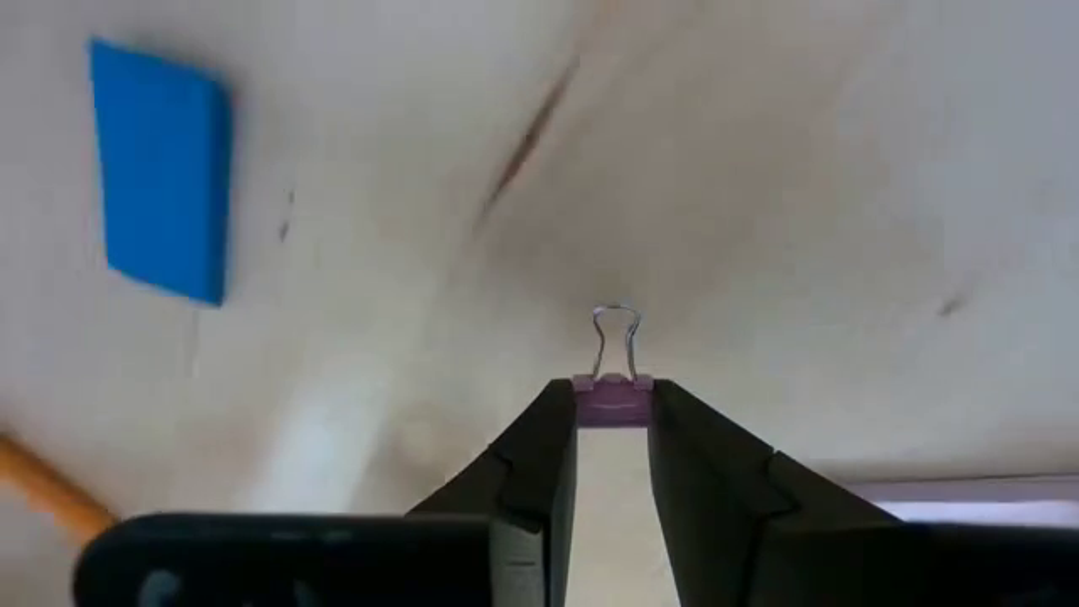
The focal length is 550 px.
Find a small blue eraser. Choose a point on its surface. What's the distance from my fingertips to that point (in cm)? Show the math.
Where the fingertips would meet: at (595, 405), depth ≈ 11.0 cm
Small blue eraser: at (162, 115), depth ≈ 10.0 cm
Forward = object depth − fingertip depth = 10.0 − 11.0 = -1.0 cm
Right of the fingertips ≈ -8.0 cm
Down from the fingertips ≈ -5.5 cm
Straight-line distance = √(forward² + right² + down²) = √((-1.0)² + (-8.0)² + (-5.5)²) = 9.8 cm
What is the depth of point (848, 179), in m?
0.104
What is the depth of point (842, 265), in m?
0.111
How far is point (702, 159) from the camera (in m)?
0.104
